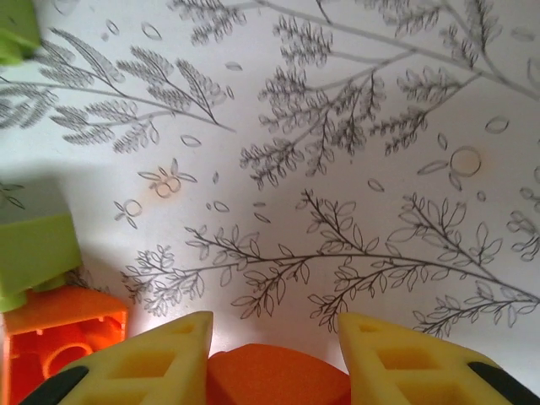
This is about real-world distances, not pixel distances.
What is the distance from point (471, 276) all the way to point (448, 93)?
5.8cm

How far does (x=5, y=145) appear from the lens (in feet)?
0.374

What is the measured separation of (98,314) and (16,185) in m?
0.057

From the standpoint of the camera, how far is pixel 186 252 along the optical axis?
0.112m

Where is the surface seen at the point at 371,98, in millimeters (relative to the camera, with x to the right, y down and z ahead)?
(30, -32, 101)

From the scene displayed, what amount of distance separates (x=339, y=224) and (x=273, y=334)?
44 millimetres

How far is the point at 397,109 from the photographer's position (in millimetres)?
100

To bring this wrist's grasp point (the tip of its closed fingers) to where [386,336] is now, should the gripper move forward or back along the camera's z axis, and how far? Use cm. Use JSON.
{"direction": "back", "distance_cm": 2.0}

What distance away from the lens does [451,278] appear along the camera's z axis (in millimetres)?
104

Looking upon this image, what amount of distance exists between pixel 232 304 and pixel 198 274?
0.050 ft

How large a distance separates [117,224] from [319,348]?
81mm

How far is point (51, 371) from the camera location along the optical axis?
9.6 centimetres

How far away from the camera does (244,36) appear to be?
10.2 centimetres

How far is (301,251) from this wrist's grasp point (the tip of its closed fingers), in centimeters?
2.6

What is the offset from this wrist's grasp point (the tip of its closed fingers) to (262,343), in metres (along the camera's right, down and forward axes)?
(-0.005, 0.013, 0.019)

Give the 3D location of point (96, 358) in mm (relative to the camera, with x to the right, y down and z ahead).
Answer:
(-36, 32, 67)

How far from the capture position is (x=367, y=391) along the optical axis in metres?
0.063

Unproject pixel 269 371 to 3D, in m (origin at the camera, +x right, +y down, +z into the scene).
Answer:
(-0.001, 0.044, 0.085)

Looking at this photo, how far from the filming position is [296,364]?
0.088 m

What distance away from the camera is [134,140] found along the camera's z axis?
109mm

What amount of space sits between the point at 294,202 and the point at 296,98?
0.033m

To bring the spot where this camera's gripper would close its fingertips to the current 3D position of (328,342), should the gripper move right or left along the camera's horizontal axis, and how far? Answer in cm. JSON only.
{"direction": "right", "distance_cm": 1.8}
